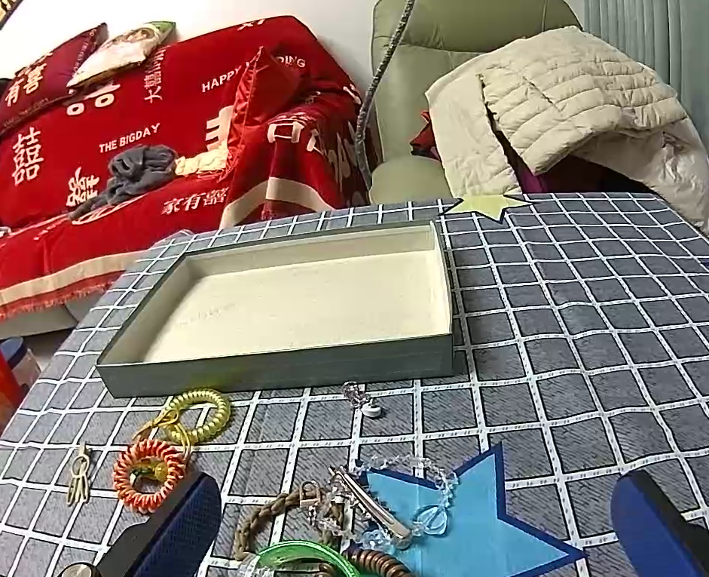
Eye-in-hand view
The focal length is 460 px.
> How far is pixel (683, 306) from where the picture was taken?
333 mm.
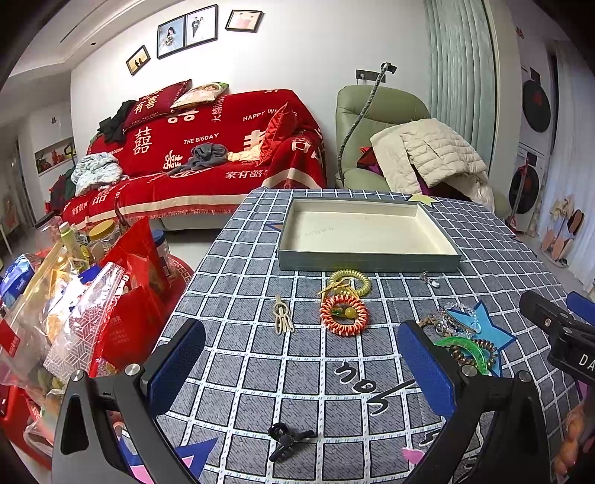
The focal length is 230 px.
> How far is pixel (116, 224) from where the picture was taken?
571 mm.
